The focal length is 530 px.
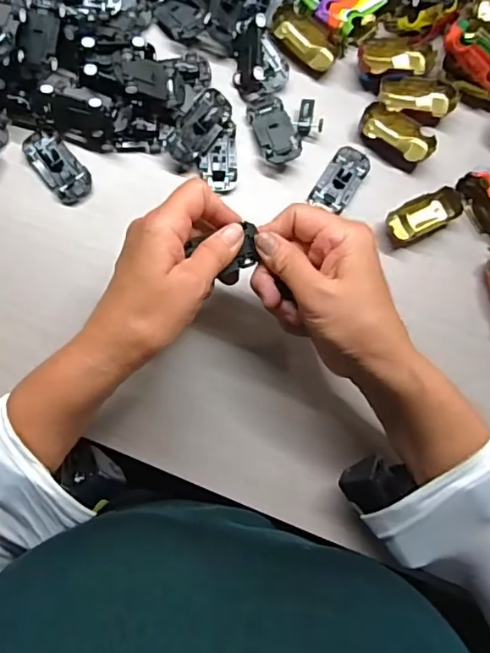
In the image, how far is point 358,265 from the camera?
0.32m

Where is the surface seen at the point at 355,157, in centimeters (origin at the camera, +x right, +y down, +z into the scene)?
(9.1, -14.1, 44.5)

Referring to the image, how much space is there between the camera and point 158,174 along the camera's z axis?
0.43 meters

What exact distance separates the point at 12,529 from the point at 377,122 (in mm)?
415

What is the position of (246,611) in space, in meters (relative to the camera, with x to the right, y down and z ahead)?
(0.000, 0.125, 0.233)

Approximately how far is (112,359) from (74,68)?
0.836ft

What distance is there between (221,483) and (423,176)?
0.30m

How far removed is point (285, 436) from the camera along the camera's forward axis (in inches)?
16.03

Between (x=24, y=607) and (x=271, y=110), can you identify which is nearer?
(x=24, y=607)

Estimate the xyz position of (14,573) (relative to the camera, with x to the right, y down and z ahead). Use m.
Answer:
(-0.116, 0.124, 0.257)

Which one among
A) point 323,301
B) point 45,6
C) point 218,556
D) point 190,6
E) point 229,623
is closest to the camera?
point 229,623

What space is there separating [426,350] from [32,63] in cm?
38.9

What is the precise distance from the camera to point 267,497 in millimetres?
395

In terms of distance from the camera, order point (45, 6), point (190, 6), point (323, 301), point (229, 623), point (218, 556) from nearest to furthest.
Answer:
point (229, 623) < point (218, 556) < point (323, 301) < point (45, 6) < point (190, 6)

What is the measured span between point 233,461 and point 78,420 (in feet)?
0.42

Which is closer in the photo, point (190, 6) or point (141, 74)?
point (141, 74)

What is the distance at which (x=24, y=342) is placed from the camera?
401mm

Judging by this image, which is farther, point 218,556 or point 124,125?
point 124,125

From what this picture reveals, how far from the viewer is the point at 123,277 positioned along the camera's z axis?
1.013 ft

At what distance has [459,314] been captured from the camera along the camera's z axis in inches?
17.47

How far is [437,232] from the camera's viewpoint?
45.2 cm

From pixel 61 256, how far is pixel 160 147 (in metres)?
0.12

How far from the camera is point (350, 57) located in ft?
1.54
